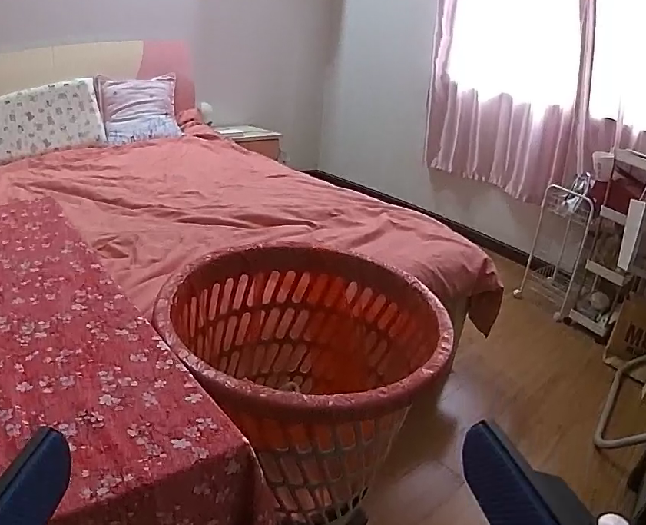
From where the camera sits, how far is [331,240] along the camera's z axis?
1.195 metres

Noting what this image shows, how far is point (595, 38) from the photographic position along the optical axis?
1.790 m

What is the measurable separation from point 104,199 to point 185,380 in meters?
1.289

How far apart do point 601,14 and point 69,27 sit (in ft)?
8.524

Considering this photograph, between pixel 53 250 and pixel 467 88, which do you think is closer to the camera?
pixel 53 250

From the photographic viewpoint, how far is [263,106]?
2.978 meters

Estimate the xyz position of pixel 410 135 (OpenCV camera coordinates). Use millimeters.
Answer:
(547, -779, 2828)

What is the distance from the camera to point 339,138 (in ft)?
10.676

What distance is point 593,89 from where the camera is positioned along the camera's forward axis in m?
1.879

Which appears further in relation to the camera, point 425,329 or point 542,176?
point 542,176

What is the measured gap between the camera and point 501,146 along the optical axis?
7.607 ft

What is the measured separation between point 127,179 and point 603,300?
201.4 centimetres

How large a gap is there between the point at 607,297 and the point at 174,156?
6.495 feet

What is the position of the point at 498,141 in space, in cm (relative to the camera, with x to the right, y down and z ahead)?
(92.6, -63.3, 231.6)

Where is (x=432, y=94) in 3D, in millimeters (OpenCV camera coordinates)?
(640, -962, 2573)

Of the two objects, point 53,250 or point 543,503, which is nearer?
point 543,503

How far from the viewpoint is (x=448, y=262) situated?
1.211 meters

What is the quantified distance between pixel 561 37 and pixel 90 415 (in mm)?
2459

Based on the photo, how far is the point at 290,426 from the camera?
0.310 metres

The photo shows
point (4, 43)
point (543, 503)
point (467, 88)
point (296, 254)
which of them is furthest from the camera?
point (467, 88)

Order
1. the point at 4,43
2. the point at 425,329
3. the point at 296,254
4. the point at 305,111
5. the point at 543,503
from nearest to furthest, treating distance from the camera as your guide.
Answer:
the point at 543,503 < the point at 425,329 < the point at 296,254 < the point at 4,43 < the point at 305,111

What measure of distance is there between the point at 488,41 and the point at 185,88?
1.675m

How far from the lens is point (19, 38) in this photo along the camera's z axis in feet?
5.944
